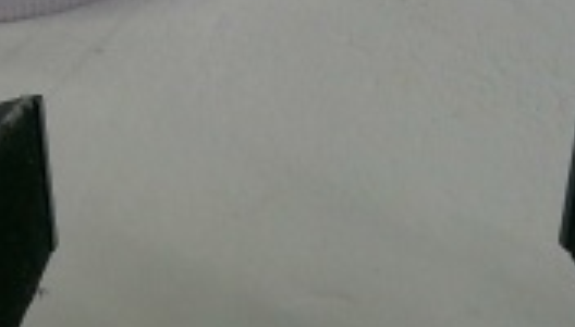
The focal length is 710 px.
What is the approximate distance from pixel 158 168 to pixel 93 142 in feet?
0.064

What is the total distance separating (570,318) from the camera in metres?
0.148

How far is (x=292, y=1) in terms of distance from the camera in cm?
20.5

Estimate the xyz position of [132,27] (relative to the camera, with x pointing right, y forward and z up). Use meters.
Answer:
(-0.045, 0.199, 0.039)

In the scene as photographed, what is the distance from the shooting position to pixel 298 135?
0.576 ft

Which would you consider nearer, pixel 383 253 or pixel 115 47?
pixel 383 253

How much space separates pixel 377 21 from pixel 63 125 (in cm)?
9.0

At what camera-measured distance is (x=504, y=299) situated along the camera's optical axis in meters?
0.151

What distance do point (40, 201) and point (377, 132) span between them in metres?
0.099

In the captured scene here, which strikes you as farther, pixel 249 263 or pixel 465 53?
pixel 465 53

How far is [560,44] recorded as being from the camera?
19.3 centimetres

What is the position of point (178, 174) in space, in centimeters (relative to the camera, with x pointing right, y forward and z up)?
(-2.6, 16.9, -0.3)

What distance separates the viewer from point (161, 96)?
0.184m

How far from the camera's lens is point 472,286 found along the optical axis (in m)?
0.152

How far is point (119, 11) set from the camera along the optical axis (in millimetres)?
203

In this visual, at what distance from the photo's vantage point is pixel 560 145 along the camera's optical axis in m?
0.174

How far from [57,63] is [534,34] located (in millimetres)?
131

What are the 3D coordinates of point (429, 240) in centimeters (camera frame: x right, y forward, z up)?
(3.0, 15.9, -1.6)

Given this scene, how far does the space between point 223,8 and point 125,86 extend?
0.127 feet

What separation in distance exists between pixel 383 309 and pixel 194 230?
1.74 inches

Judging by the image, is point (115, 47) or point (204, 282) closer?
point (204, 282)
